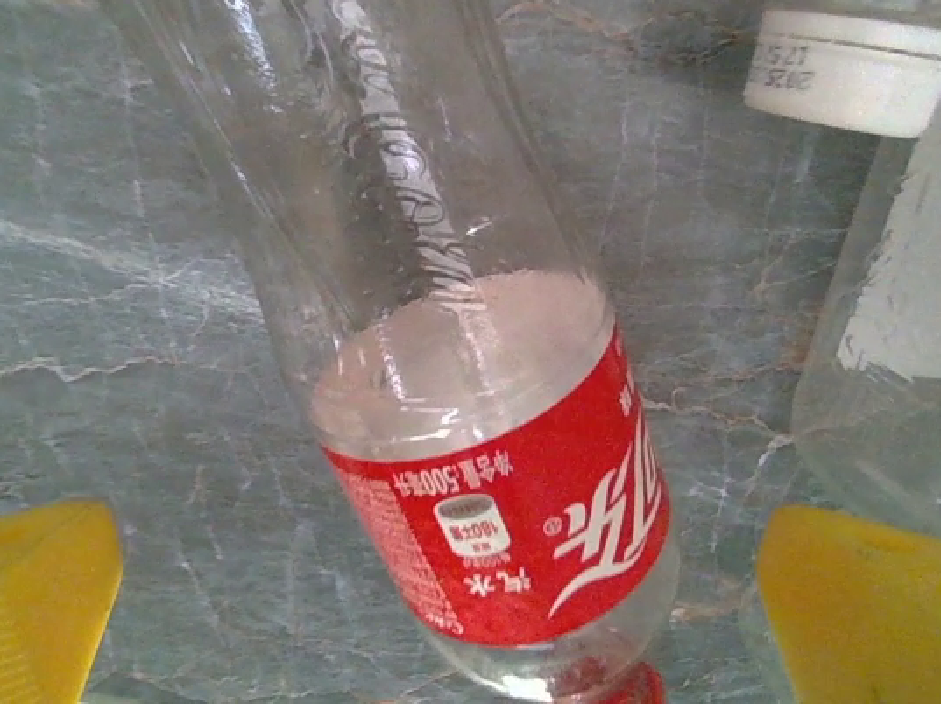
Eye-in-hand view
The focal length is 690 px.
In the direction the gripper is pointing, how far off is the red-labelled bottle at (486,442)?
1.5 cm
